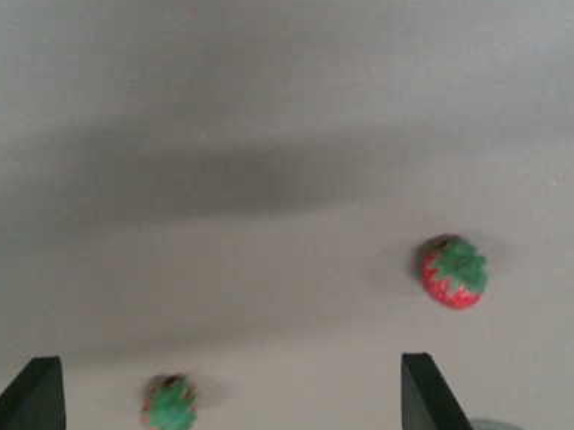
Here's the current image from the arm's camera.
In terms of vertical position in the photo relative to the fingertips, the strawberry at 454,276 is further up.
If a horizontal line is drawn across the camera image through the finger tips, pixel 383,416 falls below it.
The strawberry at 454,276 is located 159 millimeters from the end effector's fingertips.
